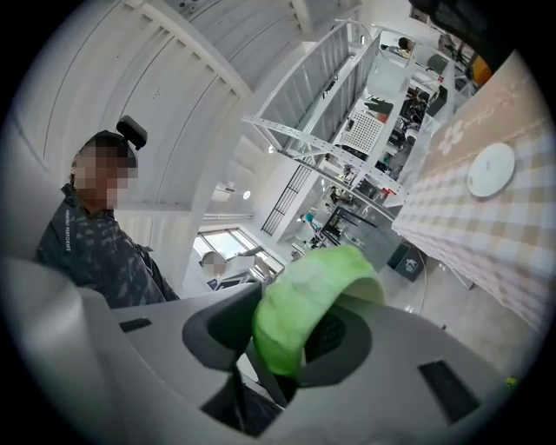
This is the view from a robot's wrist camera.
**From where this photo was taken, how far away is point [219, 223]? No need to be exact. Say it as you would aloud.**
Five hundred fifty-eight centimetres

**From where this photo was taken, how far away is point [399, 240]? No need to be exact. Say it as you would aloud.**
One hundred ten centimetres

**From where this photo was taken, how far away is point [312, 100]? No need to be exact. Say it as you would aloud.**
One hundred twenty-one centimetres

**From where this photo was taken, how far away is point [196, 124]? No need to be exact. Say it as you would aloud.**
One hundred thirty centimetres

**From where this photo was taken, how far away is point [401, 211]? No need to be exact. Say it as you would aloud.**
Fifty centimetres

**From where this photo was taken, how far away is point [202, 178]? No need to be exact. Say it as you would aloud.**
One hundred seventy-three centimetres

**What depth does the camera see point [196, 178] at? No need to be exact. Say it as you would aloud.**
One hundred seventy-eight centimetres

